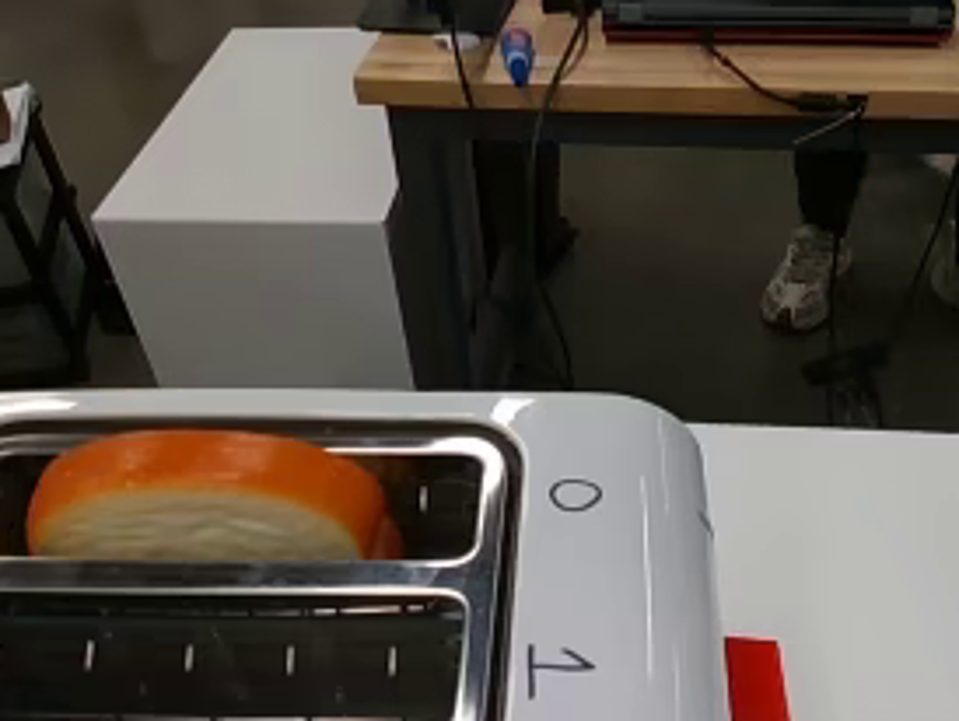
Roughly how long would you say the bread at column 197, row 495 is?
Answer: Taking its longest dimension, the bread at column 197, row 495 measures about 8.7 cm.
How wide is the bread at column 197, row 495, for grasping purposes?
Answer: The bread at column 197, row 495 has a width of 3.2 cm.
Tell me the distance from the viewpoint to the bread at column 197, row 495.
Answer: In camera coordinates, the bread at column 197, row 495 has a depth of 26.2 cm.
